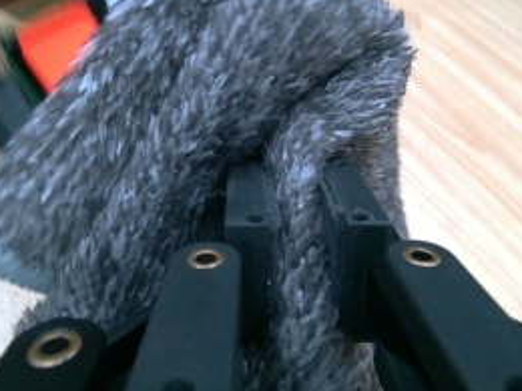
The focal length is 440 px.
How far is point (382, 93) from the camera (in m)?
0.098
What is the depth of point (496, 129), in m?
0.301
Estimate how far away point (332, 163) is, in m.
0.094
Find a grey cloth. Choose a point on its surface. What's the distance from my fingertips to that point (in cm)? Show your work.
Where the fingertips would meet: at (286, 181), depth ≈ 11.2 cm
Grey cloth: at (209, 87), depth ≈ 8.5 cm
Ahead = object depth - fingertip depth = 8.5 - 11.2 = -2.7 cm
Right of the fingertips ≈ -1.7 cm
Down from the fingertips ≈ -2.0 cm
Distance = √(ahead² + right² + down²) = √((-2.7)² + (-1.7)² + (-2.0)²) = 3.8 cm
